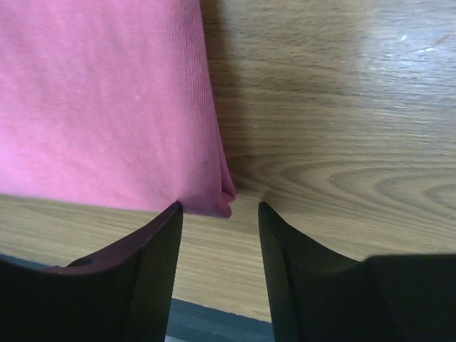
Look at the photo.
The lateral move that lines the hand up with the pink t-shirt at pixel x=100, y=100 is 5 cm to the left.
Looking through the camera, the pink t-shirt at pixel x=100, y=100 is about 12 cm away.
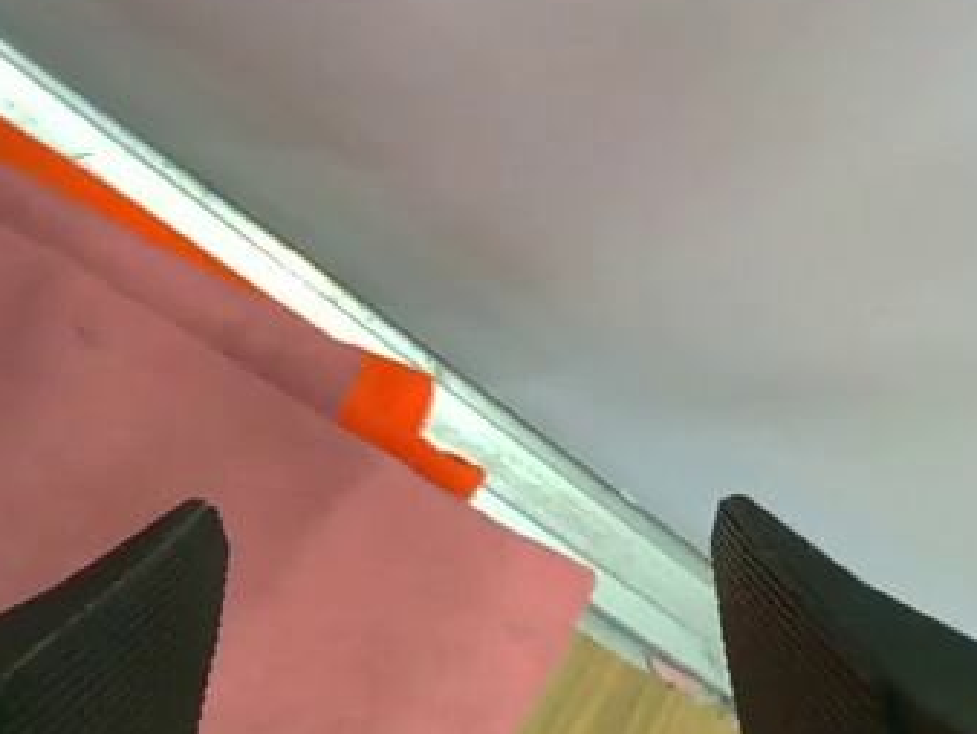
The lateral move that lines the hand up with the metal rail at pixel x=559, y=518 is 2 cm to the right.
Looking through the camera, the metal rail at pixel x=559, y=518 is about 29 cm away.
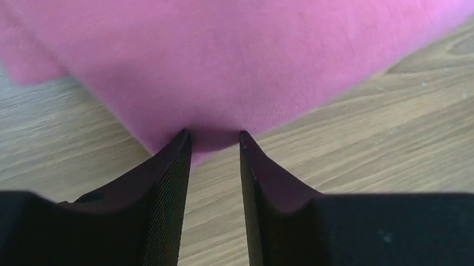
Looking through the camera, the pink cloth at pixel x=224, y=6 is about 13 cm away.
